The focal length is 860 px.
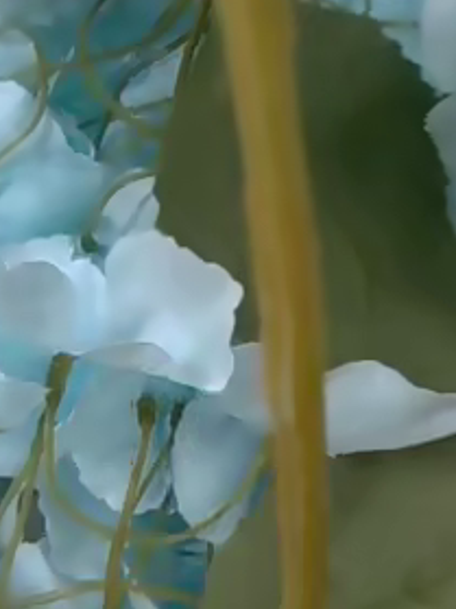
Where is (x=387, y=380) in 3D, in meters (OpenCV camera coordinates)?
(0.029, 0.014, 0.153)

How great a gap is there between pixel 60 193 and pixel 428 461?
98 mm

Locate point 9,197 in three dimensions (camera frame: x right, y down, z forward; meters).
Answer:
(-0.048, -0.023, 0.194)

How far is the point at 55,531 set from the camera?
17.7 centimetres

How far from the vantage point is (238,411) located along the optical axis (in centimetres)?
16.5

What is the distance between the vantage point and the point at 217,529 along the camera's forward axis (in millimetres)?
170

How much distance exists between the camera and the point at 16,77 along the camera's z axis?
19.1cm

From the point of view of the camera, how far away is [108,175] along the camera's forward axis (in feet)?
0.631

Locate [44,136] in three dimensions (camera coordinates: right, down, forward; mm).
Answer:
(-39, -36, 190)

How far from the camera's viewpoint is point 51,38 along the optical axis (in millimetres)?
194

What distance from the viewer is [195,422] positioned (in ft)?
0.555

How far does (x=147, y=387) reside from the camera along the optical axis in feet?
0.554

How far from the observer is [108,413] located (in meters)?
0.170
